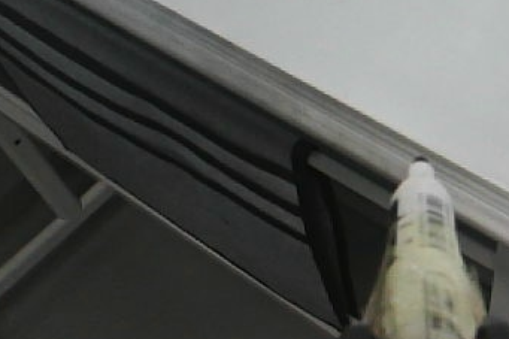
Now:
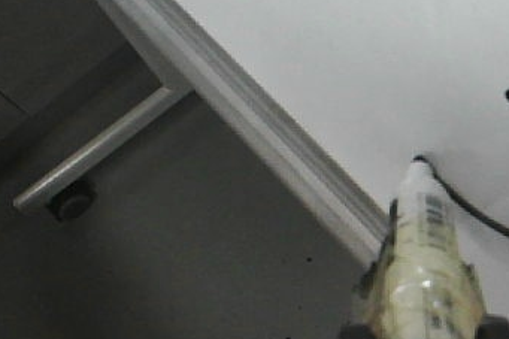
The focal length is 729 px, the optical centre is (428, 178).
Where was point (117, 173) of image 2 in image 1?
[16, 312]
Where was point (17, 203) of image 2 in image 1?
out of view
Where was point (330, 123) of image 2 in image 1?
out of view
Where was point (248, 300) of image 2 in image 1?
out of view
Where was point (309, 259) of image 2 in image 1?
out of view
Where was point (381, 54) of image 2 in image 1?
out of view
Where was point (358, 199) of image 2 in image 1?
[223, 43]
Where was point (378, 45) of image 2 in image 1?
out of view
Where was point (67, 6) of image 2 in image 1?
out of view
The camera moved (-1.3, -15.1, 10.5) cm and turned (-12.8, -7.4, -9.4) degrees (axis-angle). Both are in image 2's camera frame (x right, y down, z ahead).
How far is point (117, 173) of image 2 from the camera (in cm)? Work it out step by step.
Match in image 1: (16, 312)
Lens distortion: too large to triangulate
Depth by eye ≈ 115.7 cm
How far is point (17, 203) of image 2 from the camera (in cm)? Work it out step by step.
Match in image 1: out of view, so can't triangulate
Depth by eye ≈ 107.6 cm
